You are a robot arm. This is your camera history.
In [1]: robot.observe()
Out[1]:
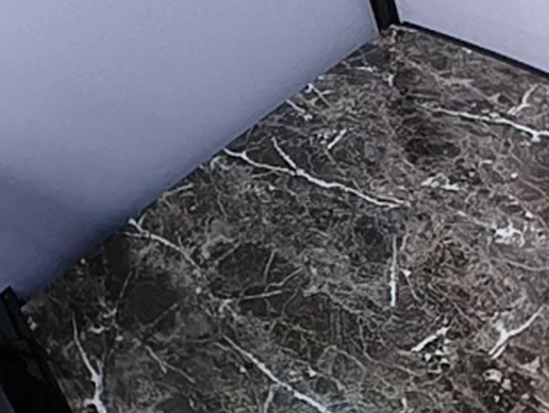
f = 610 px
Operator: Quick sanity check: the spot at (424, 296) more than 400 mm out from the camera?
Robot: Yes.
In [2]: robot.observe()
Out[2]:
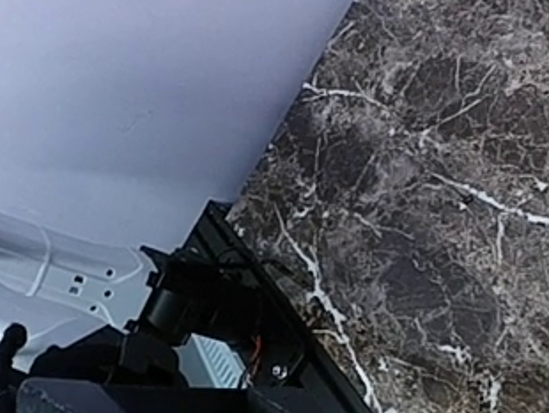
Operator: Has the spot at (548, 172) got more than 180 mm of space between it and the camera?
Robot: Yes.
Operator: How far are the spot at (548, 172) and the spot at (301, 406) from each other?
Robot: 337 mm.
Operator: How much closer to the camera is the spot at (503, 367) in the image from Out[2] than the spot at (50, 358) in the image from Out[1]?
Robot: 281 mm.
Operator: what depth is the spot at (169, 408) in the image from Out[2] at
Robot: 164 mm.
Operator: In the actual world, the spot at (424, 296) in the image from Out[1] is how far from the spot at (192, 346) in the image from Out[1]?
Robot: 244 mm.
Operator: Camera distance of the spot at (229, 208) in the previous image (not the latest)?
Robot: 748 mm.
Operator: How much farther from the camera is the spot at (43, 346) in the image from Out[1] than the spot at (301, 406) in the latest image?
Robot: 536 mm.
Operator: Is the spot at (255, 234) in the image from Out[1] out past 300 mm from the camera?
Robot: Yes.
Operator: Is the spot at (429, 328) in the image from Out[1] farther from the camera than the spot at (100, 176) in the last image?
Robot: No.
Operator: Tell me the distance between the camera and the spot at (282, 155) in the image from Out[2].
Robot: 701 mm.
